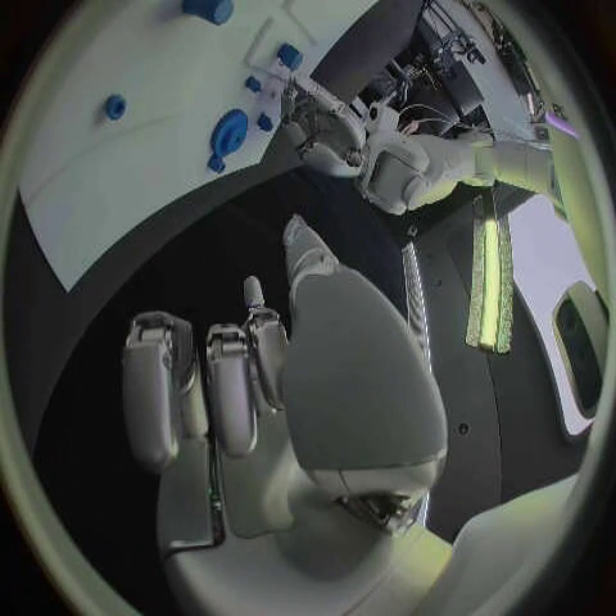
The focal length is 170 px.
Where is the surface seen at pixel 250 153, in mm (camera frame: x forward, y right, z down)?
(279, -102, -242)

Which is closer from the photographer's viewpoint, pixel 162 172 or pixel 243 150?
pixel 162 172

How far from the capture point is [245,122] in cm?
17.9

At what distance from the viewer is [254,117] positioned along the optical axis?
202 mm

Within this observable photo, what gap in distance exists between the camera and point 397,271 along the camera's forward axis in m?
1.905

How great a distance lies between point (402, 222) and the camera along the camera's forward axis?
2083 millimetres

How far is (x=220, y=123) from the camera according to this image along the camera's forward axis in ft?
0.508

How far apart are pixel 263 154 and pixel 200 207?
7.09 inches

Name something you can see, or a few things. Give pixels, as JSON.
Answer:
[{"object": "palm", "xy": [347, 386]}, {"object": "board", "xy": [128, 168]}]

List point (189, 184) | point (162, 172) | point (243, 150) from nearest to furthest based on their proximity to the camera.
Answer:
1. point (162, 172)
2. point (189, 184)
3. point (243, 150)

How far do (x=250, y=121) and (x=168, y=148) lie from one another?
0.142 metres

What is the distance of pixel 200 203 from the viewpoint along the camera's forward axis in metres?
0.273

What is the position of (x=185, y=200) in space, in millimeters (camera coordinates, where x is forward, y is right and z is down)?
(227, -195, -142)

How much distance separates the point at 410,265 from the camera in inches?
76.95

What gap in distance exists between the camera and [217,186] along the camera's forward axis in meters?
0.285

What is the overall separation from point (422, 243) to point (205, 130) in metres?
2.561

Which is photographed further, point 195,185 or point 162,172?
point 195,185

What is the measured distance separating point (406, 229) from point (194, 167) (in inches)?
102.37
